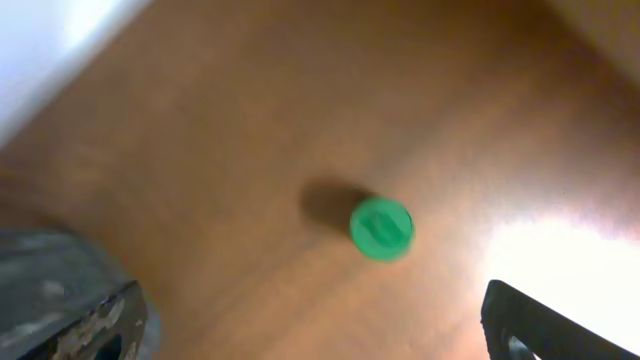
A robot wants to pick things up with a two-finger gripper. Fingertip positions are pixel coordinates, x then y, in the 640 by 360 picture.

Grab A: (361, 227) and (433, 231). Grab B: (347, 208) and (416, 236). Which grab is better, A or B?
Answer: B

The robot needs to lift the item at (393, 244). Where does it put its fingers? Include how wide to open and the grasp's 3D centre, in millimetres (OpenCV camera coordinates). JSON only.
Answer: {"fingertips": [[352, 253], [407, 201]], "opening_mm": 86, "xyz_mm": [72, 56, 374]}

